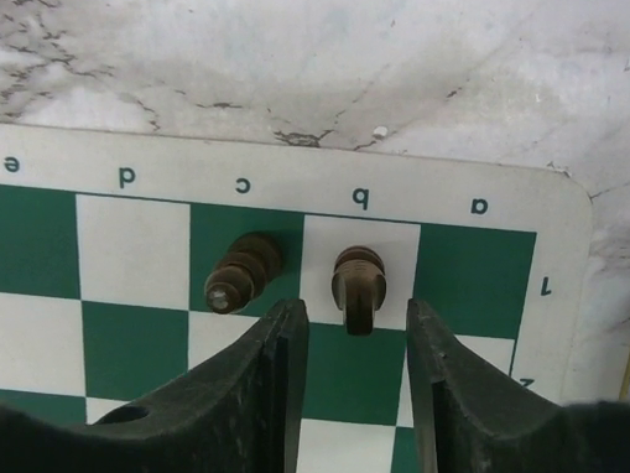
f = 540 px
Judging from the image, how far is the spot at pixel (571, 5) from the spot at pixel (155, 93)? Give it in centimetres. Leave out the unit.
13
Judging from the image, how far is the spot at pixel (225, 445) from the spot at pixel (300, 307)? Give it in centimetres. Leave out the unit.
7
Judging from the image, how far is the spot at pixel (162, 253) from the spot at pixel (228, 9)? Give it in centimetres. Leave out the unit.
8
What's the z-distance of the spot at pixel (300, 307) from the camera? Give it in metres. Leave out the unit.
0.15
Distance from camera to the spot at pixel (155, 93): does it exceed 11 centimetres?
yes
